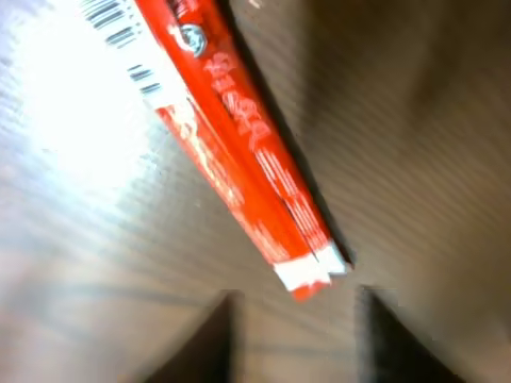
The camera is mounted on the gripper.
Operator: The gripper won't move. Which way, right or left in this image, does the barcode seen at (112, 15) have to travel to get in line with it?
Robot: right
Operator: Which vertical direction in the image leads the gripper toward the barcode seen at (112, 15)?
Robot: up
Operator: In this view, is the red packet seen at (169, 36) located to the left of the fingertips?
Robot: yes
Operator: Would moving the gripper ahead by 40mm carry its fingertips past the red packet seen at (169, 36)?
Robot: yes
